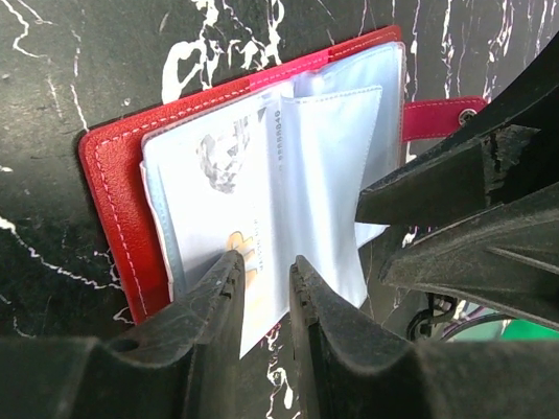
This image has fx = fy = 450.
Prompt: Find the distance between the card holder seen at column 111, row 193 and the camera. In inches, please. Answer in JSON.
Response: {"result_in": 4.5}

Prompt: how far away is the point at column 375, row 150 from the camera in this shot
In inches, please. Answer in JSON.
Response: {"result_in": 8.2}

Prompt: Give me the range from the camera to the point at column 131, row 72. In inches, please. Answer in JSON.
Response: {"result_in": 4.4}

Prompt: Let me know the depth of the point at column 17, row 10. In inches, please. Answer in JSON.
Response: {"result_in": 3.5}

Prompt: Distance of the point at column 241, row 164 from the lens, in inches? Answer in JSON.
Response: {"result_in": 5.7}

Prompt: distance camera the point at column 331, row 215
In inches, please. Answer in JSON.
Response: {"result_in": 7.5}

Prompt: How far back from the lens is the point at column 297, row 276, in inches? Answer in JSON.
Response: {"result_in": 4.9}

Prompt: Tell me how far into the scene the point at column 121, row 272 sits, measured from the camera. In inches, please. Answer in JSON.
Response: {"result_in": 4.9}

